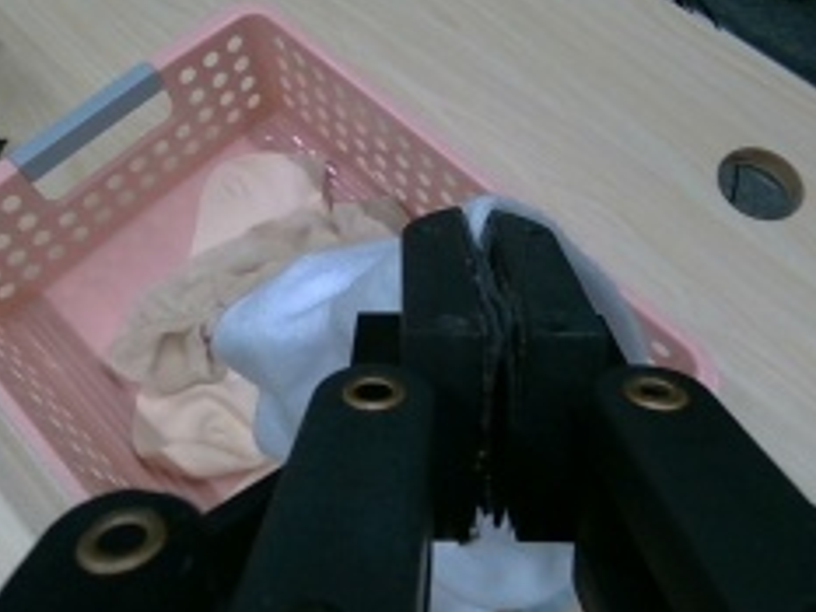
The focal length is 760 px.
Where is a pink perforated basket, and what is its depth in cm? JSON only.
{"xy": [26, 260], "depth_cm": 37.9}
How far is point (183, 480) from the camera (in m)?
0.356
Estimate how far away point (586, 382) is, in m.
0.077
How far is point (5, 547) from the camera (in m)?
0.345
